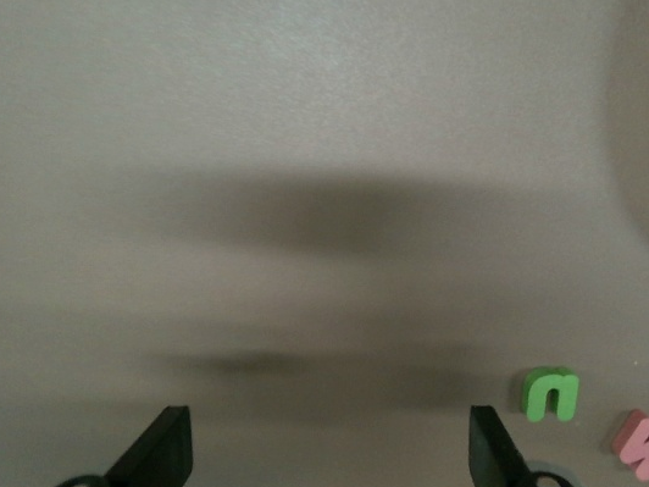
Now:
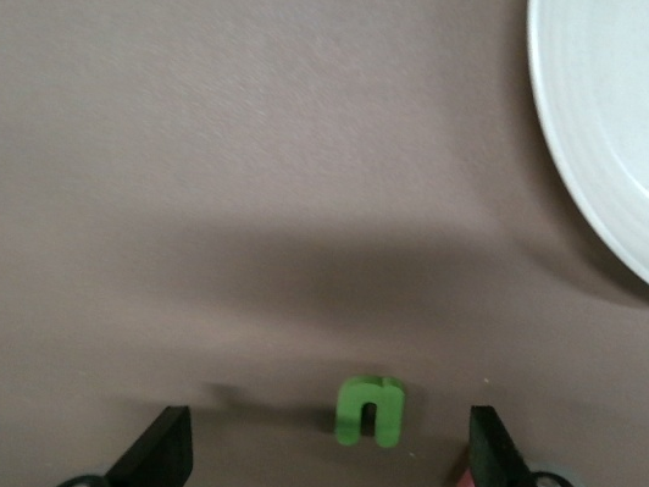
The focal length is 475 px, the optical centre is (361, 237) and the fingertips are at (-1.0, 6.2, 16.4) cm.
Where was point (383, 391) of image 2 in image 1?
[564, 379]
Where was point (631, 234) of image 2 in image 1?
out of view
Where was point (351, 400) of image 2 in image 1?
[541, 388]
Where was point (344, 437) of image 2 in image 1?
[532, 415]
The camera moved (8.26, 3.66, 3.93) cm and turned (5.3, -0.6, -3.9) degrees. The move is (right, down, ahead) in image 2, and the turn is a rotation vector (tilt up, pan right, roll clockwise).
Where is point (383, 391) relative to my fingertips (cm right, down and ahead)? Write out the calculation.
In image 1: (564, 379)
Lens distortion: small
Corrected for the turn = (564, 379) rotated by (-5.3, 0.6, 3.9) degrees = (565, 444)
Shift in x = 565 - 383 = 182 px
Pixels from centre = 565 - 361 = 204 px
Depth = (focal length * move right - pixels from centre * move ahead) / shift = (475 * 8.26 - 204 * 3.93) / 182 = (3923.5 - 801.72) / 182 = 3121.78 / 182 = 17.2 cm
Right of the camera = (x - centre x) * depth / focal length = (383 - 361) * 17.2 / 475 = 0.8 cm
Down from the camera = (y - centre y) * depth / focal length = (391 - 237) * 17.2 / 475 = 5.6 cm
Offset = (right, down, depth) - fingertips = (0.8, 5.6, 17.2) - (-1.0, 6.2, 16.4) = (1.8, -0.6, 0.8) cm
Is that point where the fingertips would close? maybe
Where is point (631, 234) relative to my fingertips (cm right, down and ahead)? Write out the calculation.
In image 1: out of view, so can't triangulate
Depth by eye ≈ 15.3 cm
Right of the camera = (x - centre x) * depth / focal length = (631 - 361) * 15.3 / 475 = 8.7 cm
Down from the camera = (y - centre y) * depth / focal length = (234 - 237) * 15.3 / 475 = -0.1 cm
Offset = (right, down, depth) - fingertips = (8.7, -0.1, 15.3) - (-1.0, 6.2, 16.4) = (9.7, -6.3, -1.1) cm
Is that point where the fingertips would close? no
